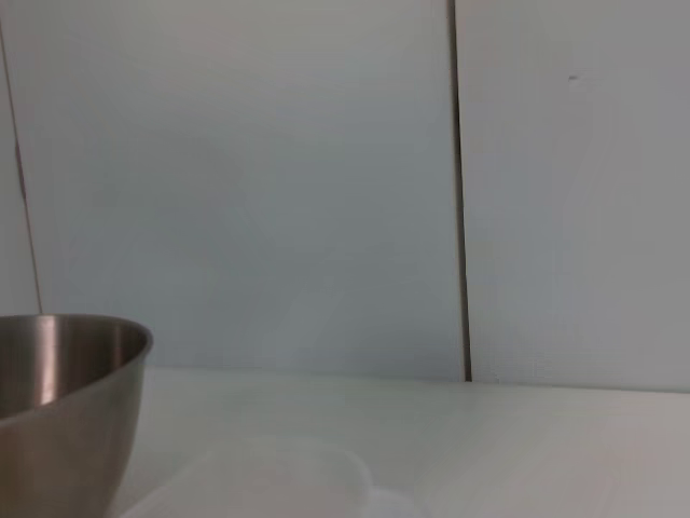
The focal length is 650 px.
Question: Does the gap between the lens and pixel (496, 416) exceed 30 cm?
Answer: yes

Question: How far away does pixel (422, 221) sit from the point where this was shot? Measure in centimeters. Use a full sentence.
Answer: The z-distance from the camera to pixel (422, 221) is 47.1 cm.

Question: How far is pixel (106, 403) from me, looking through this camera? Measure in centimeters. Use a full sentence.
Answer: Pixel (106, 403) sits 26.3 cm from the camera.

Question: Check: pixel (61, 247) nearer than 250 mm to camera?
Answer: no

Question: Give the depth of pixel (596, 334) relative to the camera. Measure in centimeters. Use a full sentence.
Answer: Along the camera's viewing axis, pixel (596, 334) is 44.4 cm out.

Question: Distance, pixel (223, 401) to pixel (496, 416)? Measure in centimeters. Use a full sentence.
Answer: Measured in 3D, the distance from pixel (223, 401) to pixel (496, 416) is 19.8 cm.

